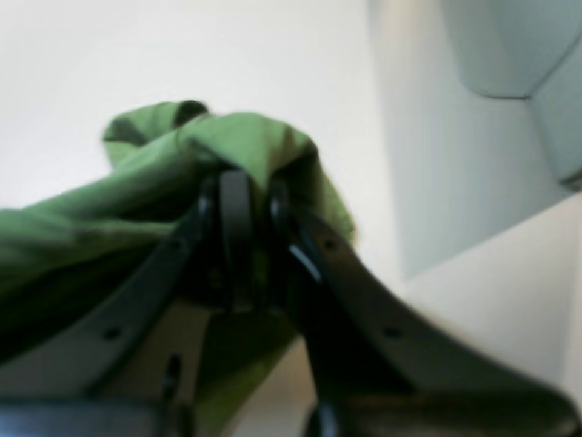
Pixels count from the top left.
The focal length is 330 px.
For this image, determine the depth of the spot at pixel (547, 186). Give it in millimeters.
It's about 319 mm away.

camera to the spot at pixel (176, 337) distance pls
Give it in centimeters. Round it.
Approximately 7 cm.

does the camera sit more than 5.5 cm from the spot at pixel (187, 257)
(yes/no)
yes

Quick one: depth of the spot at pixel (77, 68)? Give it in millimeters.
Somewhere near 321 mm.

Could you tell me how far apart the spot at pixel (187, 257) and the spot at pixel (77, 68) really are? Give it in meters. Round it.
Looks like 0.35 m.

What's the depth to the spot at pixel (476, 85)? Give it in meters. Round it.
Looks like 0.36 m.

